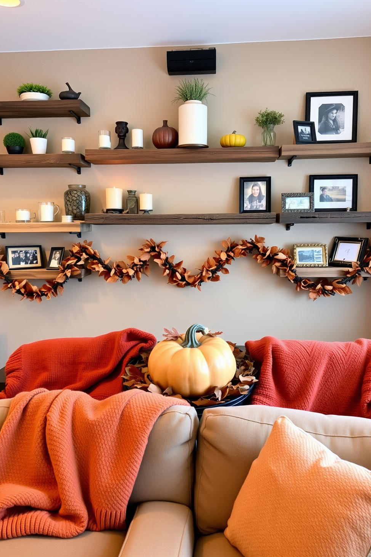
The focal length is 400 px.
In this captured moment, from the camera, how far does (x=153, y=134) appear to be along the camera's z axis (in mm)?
2704

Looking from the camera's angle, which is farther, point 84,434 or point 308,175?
point 308,175

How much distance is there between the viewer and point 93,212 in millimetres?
2940

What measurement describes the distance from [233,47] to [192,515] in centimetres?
273

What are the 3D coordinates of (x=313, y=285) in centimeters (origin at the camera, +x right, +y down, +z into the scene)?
(89, 5, 280)

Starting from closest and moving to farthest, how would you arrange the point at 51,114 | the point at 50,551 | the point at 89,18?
1. the point at 50,551
2. the point at 89,18
3. the point at 51,114

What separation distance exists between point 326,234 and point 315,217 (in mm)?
265

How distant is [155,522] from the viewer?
111 cm

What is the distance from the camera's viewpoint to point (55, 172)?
9.54ft

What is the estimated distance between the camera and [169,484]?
1192 millimetres

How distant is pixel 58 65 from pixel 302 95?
1702 millimetres

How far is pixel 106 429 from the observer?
1.17 meters

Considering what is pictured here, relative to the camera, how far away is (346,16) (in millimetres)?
2395

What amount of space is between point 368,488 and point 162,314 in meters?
2.14

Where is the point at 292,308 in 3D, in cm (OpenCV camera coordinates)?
(76, 21, 290)

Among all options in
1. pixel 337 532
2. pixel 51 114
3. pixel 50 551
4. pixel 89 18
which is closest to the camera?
pixel 337 532

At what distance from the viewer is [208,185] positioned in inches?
112

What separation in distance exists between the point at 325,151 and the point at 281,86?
57 cm

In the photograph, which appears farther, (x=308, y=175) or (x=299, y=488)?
(x=308, y=175)

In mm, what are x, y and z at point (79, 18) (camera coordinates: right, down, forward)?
(-623, -1523, 2364)

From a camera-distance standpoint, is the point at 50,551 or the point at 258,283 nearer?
the point at 50,551

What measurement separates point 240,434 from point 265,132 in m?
2.11

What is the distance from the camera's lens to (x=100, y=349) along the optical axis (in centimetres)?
159
